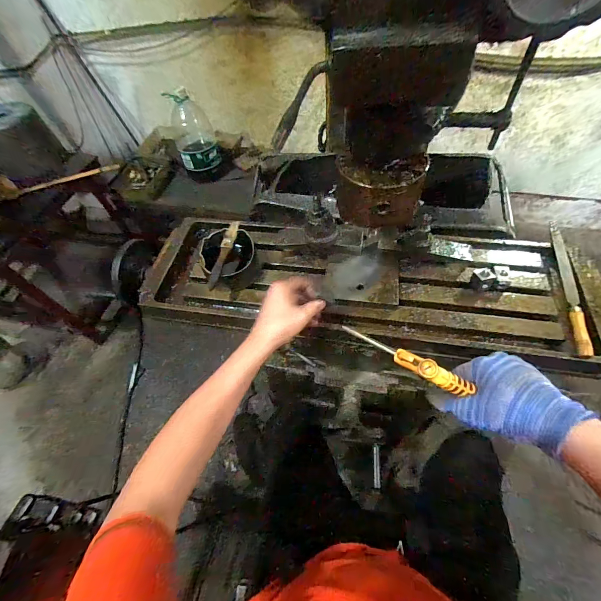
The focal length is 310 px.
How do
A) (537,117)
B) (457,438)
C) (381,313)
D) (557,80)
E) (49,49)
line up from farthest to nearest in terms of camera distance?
1. (49,49)
2. (537,117)
3. (557,80)
4. (457,438)
5. (381,313)

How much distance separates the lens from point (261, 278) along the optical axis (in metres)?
0.607

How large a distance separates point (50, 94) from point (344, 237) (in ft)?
6.592

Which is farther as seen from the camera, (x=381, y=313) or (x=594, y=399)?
(x=594, y=399)

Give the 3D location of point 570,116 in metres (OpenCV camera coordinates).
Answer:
(1.146, -0.782, 1.315)

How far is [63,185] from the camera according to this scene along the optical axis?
1321 millimetres

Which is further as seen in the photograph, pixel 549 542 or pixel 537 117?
pixel 537 117

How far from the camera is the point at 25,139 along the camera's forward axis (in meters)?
1.168

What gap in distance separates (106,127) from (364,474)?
6.942 feet

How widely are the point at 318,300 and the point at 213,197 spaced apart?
1208mm

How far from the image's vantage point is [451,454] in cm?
59.3

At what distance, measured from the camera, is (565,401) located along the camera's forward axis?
28.0cm

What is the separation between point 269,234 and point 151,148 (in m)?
1.673

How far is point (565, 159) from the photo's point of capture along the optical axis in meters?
1.465

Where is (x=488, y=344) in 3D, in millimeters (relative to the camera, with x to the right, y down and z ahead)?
(287, 67, 472)

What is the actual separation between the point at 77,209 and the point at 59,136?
1.928ft

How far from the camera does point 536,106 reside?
4.356 feet

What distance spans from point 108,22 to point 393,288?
220.9 cm

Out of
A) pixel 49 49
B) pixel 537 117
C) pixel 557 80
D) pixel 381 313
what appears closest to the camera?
pixel 381 313

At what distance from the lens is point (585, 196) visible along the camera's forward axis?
5.167 feet

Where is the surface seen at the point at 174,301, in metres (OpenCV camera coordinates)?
(-0.257, 0.003, 0.632)

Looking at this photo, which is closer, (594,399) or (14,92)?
(594,399)

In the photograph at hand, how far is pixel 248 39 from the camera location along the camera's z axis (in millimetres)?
1398
